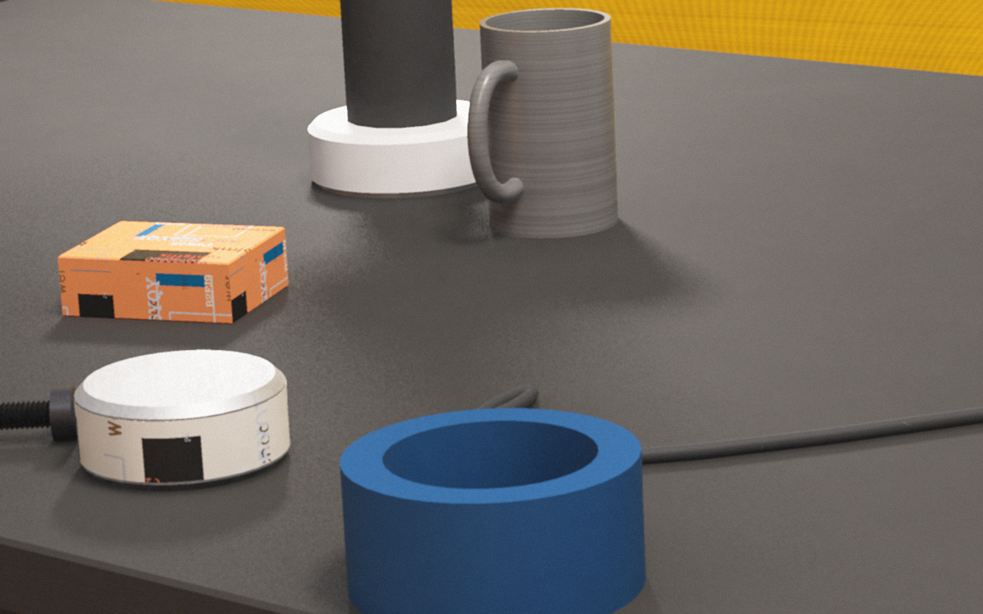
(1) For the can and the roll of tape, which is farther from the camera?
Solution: the can
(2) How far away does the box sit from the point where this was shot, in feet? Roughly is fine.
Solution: 5 ft
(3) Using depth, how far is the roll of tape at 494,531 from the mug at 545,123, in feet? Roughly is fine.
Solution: 2 ft
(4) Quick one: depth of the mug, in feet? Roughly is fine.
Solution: 5 ft
